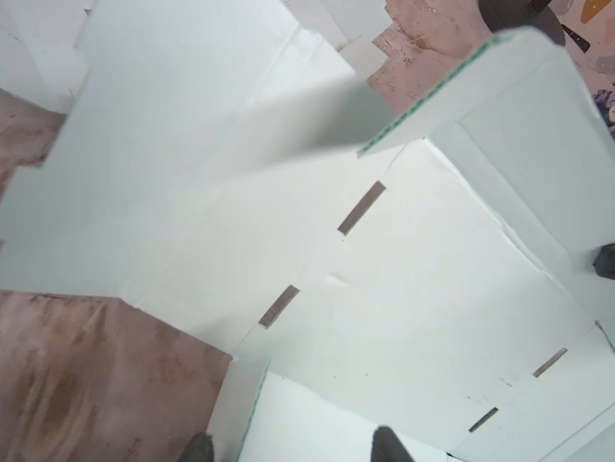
Prompt: How do the point at [542, 363] and the point at [134, 146] compare, which is closer to the camera?
[1] the point at [134, 146] [2] the point at [542, 363]
Response: 1

Prompt: depth from camera for the point at [57, 325]
[1] 36.0 cm [2] 16.4 cm [3] 172.9 cm [4] 78.9 cm
Response: 2

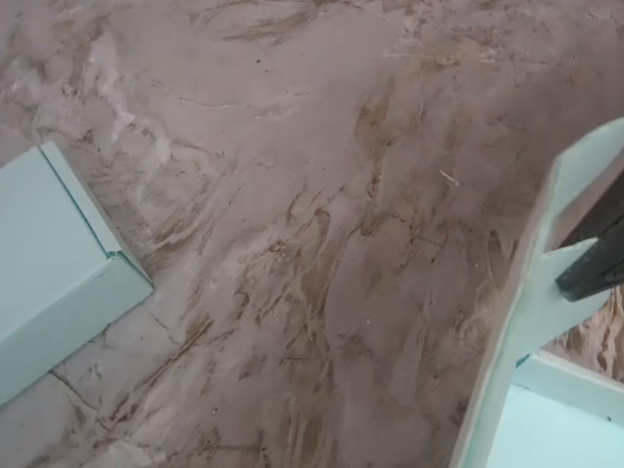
Prompt: How do the point at [284, 339] and the point at [17, 92] compare, which is closer to the camera?
[1] the point at [284, 339] [2] the point at [17, 92]
Response: 1

Prompt: depth from camera for the point at [256, 228]
[1] 4.2 cm [2] 17.1 cm [3] 34.7 cm [4] 8.5 cm
Response: 3

